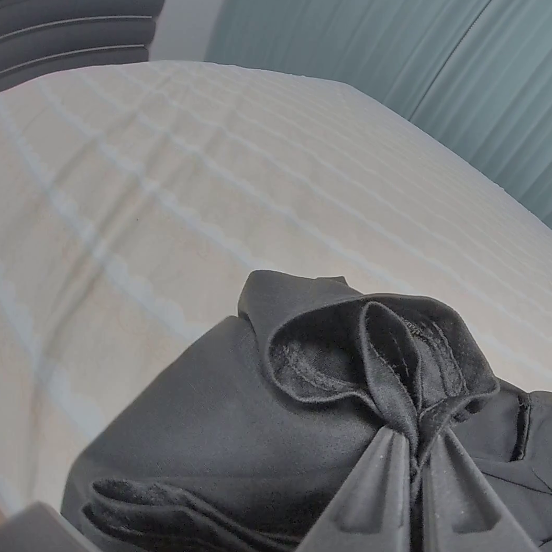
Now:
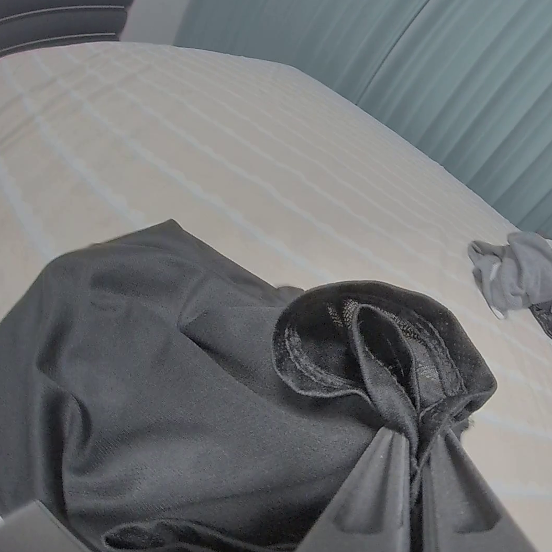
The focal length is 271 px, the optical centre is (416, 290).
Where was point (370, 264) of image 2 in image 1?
[538, 338]
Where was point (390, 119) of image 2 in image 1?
[444, 136]
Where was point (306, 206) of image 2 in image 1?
[481, 287]
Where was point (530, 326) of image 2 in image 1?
out of view
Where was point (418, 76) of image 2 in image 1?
[470, 93]
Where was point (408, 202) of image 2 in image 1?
[517, 251]
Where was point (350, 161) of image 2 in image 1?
[464, 211]
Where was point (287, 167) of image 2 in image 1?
[443, 238]
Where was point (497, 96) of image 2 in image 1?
[548, 114]
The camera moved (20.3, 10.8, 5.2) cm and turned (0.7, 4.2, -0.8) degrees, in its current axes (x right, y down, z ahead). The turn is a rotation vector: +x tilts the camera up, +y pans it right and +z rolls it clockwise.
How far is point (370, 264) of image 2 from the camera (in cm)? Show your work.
In image 1: (538, 338)
Lens distortion: too large to triangulate
Estimated depth ≈ 32.7 cm
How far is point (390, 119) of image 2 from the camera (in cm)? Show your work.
In image 1: (444, 136)
Lens distortion: too large to triangulate
Estimated depth ≈ 138.0 cm
